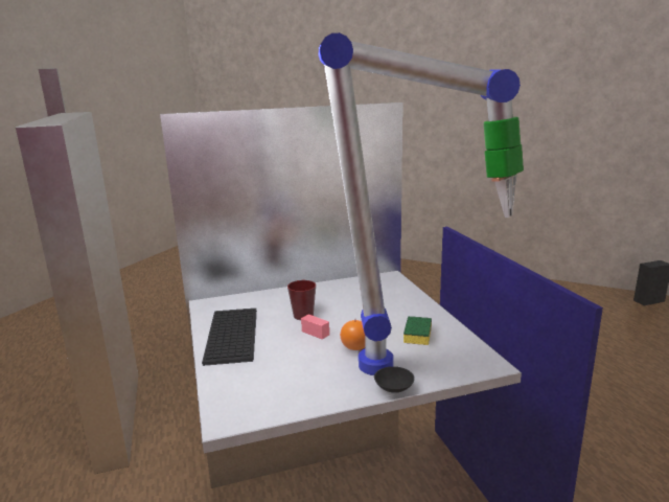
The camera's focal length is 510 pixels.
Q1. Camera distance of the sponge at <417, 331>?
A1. 1.38m

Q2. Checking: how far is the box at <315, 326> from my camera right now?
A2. 1.42m

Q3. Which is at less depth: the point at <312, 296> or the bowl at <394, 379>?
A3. The bowl at <394, 379>

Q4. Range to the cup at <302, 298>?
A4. 1.50m

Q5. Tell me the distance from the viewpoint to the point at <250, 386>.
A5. 1.21m

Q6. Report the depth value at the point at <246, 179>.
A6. 1.63m

